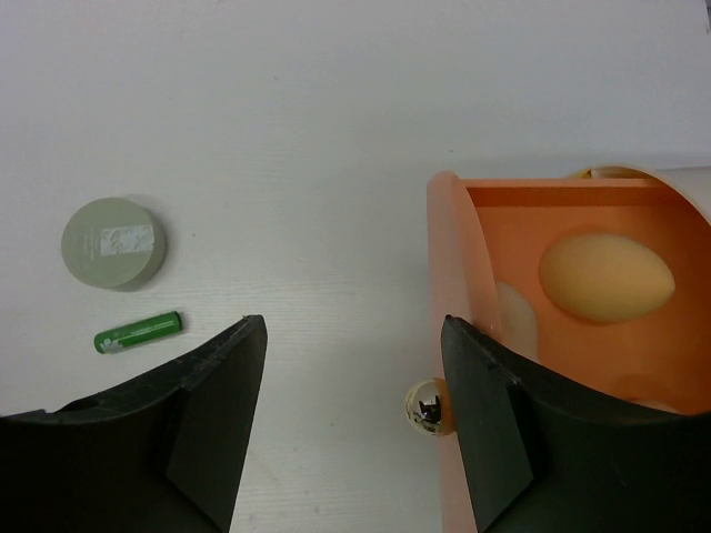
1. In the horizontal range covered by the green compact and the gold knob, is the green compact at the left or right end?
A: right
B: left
B
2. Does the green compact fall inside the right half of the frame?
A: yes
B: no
B
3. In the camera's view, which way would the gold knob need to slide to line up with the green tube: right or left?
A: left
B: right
A
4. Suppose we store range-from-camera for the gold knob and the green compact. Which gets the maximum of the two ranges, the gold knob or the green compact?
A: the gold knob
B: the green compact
B
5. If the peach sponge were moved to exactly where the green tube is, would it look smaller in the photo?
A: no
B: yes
B
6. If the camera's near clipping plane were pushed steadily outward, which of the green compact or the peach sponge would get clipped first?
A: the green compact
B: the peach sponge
B
